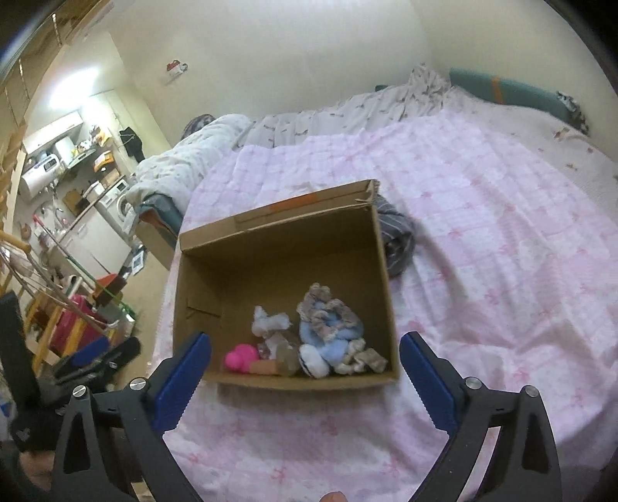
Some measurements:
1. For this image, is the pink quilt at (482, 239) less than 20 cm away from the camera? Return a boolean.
False
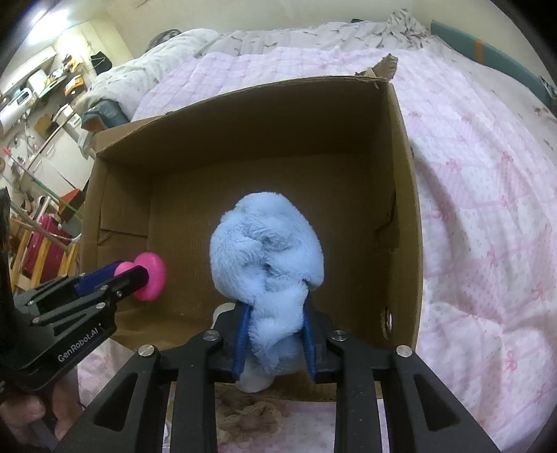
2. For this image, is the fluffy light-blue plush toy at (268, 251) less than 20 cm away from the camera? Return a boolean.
True
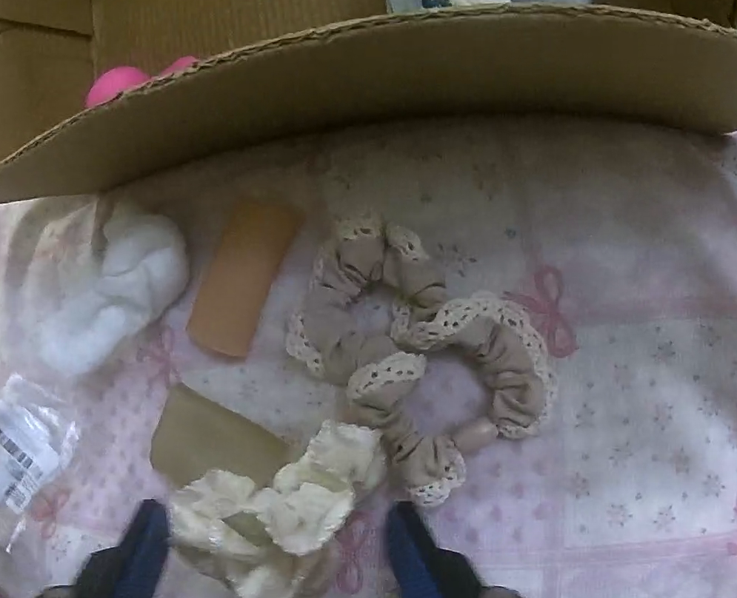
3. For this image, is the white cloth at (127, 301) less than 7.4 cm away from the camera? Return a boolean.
False
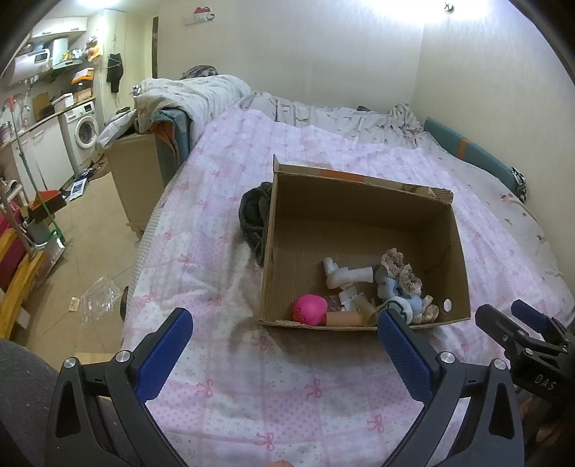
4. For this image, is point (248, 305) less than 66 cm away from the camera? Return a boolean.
True
